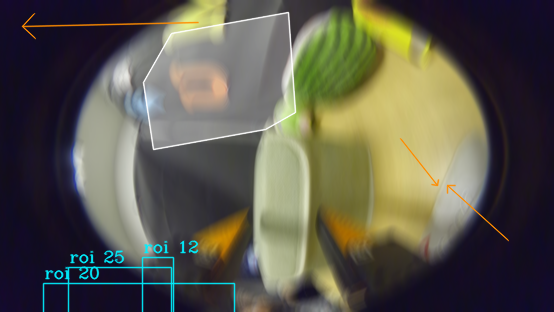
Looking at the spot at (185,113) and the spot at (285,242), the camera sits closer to the spot at (285,242).
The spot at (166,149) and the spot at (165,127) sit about 26.1cm from each other.
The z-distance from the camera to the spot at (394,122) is 15.8cm.
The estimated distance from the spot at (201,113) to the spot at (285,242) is 95.8cm.
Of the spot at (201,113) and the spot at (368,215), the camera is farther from the spot at (201,113).
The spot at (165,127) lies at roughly 91.2cm from the camera.
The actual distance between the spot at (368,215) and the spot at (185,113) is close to 109.6cm.
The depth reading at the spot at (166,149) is 87.1cm.
